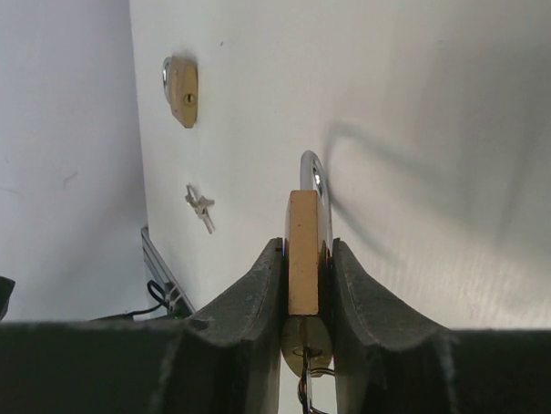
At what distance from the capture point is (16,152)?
2.314 feet

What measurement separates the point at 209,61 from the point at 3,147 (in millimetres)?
498

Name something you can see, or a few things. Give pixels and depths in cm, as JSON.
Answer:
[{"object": "padlock", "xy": [304, 248], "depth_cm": 11.9}, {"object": "key", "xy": [308, 347], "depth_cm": 11.4}]

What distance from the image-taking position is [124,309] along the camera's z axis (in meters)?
0.892

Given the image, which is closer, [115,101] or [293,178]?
[293,178]

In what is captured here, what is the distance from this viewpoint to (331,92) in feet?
0.741

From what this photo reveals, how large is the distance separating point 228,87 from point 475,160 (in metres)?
0.256

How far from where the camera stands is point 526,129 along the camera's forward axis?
0.130 meters

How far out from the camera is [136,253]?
86.3cm

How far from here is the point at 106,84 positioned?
28.88 inches

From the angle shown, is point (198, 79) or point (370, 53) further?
point (198, 79)

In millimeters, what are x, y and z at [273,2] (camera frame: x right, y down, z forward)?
(-1, -140, 267)

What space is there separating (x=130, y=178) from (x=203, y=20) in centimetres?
48.8

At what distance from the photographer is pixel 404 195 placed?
0.186 metres

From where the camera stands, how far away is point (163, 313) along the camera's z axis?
2.205 feet

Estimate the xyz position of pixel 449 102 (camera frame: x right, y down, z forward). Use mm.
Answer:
(73, -44, 157)

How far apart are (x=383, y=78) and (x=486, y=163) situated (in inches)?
2.72

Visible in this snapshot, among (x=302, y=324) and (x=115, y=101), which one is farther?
(x=115, y=101)
